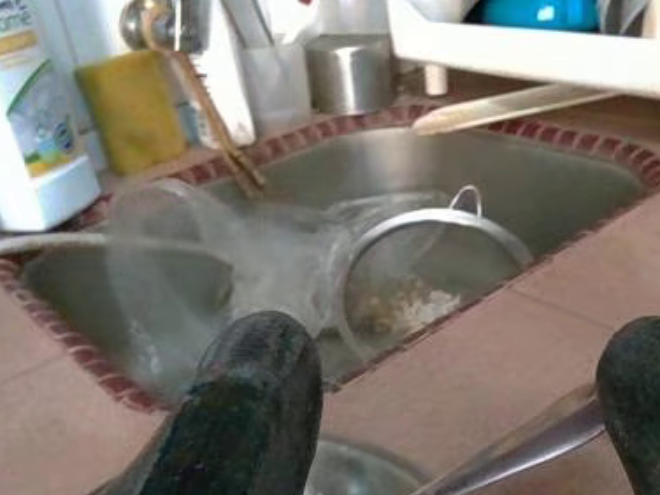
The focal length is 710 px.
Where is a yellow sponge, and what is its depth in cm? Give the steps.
Pixel: (125, 88)
Edge pixels: (115, 58), (148, 166)
Size in pixels = sqrt((148 - 115)**2 + (166 - 58)**2) = 113 px
Physical size ~ 8.8 cm
Depth = focal length * physical size / size in pixels = 710 * 8.8 / 113 = 55.3 cm
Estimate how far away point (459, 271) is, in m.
0.628
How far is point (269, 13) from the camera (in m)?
0.677
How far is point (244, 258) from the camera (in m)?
0.581
